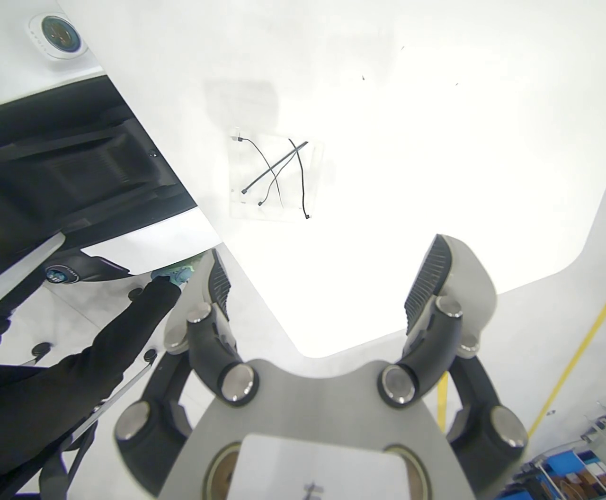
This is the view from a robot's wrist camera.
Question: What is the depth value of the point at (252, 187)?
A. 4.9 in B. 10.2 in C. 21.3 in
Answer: B. 10.2 in

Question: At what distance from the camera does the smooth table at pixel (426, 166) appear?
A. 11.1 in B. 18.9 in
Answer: A. 11.1 in

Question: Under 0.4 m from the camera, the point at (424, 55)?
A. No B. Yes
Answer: B. Yes

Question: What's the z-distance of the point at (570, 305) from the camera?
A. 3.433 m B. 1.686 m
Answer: B. 1.686 m

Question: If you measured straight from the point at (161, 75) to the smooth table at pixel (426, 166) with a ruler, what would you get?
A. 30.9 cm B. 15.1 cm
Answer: A. 30.9 cm

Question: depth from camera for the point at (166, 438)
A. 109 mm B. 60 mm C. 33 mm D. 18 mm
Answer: B. 60 mm

